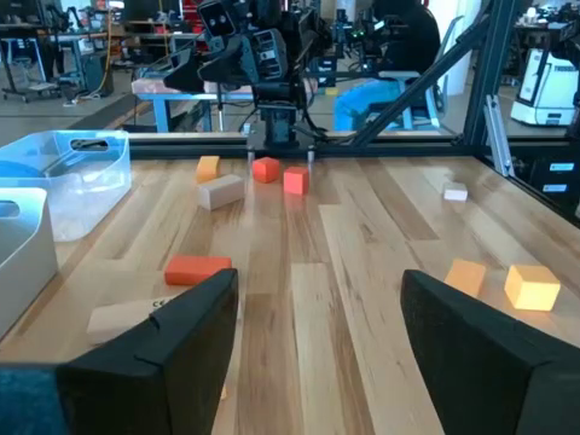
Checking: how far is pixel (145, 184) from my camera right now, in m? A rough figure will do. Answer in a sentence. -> Pixel (145, 184) lies at roughly 0.59 meters from the camera.
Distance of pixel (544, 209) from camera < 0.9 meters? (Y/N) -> Y.
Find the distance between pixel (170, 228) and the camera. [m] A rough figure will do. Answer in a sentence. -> The distance between the lens and pixel (170, 228) is 0.47 meters.
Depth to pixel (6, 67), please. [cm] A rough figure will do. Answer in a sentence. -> Along the camera's viewing axis, pixel (6, 67) is 377 centimeters out.
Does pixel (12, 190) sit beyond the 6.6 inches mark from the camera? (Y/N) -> Y.
